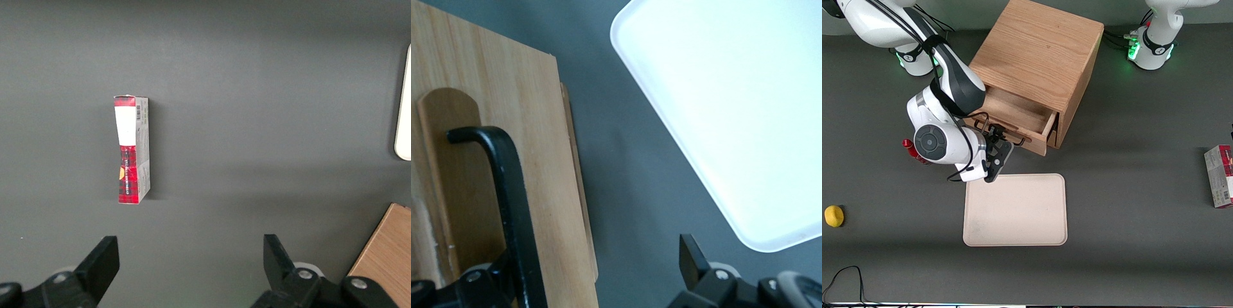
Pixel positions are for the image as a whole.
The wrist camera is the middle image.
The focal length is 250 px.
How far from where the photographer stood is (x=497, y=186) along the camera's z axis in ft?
0.37

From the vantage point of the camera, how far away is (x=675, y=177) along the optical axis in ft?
1.20

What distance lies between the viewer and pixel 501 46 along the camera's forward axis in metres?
0.18

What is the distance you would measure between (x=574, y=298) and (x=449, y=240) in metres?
0.11

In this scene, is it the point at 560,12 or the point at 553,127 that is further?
the point at 560,12

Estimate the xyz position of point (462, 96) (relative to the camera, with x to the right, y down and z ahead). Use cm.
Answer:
(-9.1, -3.4, 14.2)

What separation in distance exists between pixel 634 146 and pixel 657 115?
0.198 ft

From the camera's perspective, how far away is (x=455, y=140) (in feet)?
0.42

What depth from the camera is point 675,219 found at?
374 millimetres

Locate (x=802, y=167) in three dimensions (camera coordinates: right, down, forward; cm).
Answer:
(22.4, 1.6, 30.1)

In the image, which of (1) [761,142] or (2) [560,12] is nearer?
(1) [761,142]

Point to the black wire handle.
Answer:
(508, 193)

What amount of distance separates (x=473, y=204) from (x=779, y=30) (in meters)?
0.36

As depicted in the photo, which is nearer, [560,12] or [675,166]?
[675,166]

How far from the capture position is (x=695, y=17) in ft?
1.06

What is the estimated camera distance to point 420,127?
12.4cm

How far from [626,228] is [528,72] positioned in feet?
0.96

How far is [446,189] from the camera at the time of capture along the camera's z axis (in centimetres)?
12.5
